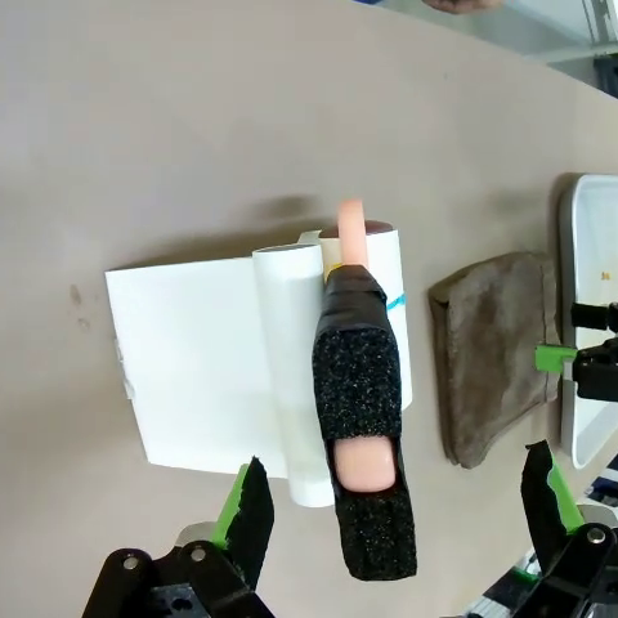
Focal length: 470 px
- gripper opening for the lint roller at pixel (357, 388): 0.02 m.
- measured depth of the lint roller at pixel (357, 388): 0.11 m.
